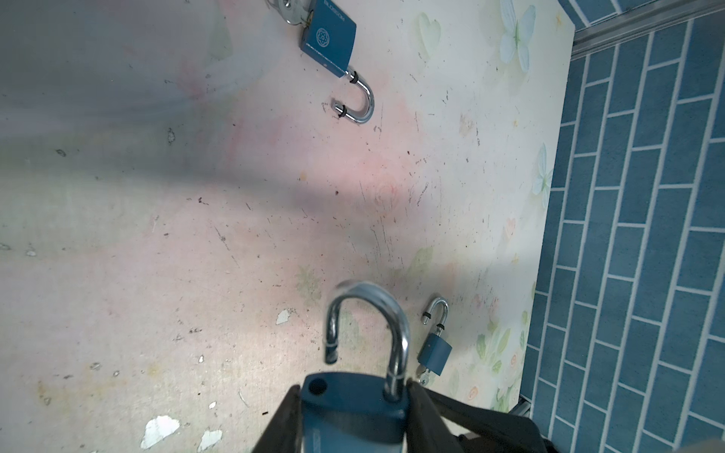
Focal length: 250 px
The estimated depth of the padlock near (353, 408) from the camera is 75mm.
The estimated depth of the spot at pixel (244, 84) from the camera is 166mm.
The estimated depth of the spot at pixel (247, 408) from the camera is 199mm.
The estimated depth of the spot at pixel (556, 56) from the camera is 423mm.
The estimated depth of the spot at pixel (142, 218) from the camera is 147mm.
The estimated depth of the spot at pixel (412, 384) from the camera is 84mm.
